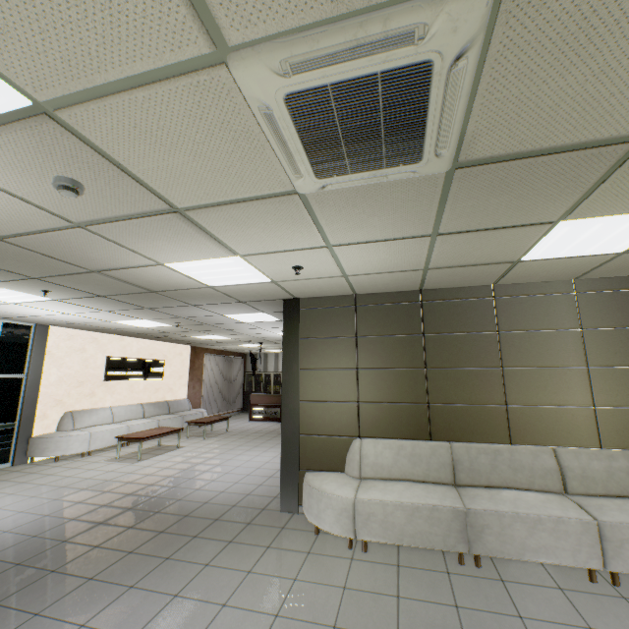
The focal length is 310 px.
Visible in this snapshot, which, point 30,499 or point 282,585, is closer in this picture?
point 282,585

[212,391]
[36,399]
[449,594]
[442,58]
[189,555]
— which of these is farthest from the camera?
[212,391]

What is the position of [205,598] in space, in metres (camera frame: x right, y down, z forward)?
(-1.00, 2.61, 2.89)

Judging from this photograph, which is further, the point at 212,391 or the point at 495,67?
the point at 212,391

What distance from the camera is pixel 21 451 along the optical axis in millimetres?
7320

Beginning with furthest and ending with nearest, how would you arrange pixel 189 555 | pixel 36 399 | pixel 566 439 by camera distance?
pixel 36 399, pixel 566 439, pixel 189 555

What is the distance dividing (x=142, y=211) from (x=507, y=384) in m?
4.75

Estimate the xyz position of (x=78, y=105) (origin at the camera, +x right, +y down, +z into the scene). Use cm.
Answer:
(-114, -101, 152)

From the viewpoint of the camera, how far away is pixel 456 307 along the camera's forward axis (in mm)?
4656

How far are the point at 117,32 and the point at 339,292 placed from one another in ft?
13.1

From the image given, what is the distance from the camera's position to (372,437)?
4.62 meters

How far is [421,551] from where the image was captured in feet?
11.9

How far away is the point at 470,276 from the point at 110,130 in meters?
4.06

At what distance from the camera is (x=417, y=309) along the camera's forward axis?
4.79 meters

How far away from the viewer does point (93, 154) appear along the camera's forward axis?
1857mm

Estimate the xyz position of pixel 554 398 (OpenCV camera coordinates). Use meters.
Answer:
(3.16, 1.11, 4.14)

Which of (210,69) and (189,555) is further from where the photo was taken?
(189,555)

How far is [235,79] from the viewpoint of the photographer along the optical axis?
136 centimetres

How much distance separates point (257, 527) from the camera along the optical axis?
4.24 meters

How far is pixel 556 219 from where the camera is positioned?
2.65 meters

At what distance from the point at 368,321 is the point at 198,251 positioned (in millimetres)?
2757

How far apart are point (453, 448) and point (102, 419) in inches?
371

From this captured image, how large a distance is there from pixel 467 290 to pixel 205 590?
4751 millimetres
